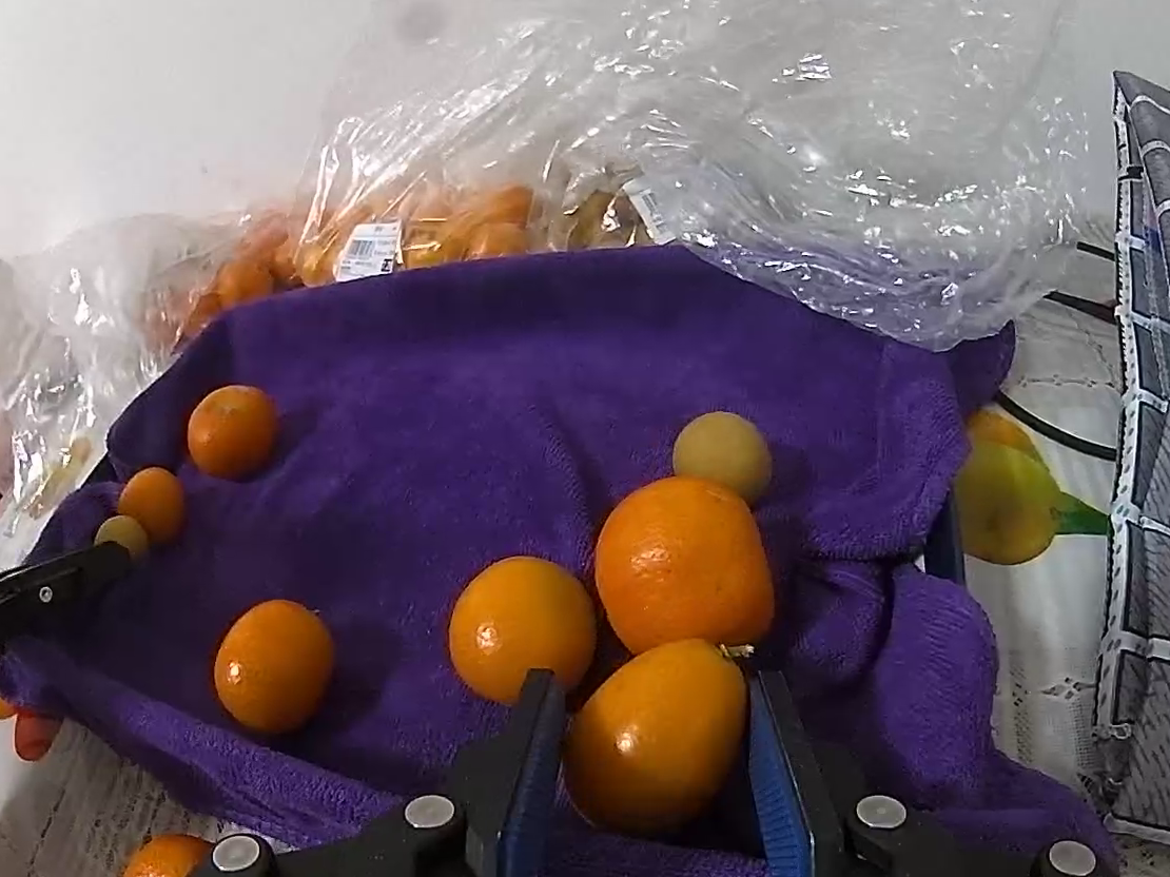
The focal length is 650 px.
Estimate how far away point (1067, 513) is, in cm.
16.8
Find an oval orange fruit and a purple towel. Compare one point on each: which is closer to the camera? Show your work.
Oval orange fruit: pixel (677, 564), depth: about 12.9 cm
Purple towel: pixel (466, 417), depth: about 22.9 cm
Depths: 12.9 < 22.9
Answer: oval orange fruit
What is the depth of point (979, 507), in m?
0.17
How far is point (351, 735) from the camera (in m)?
0.15
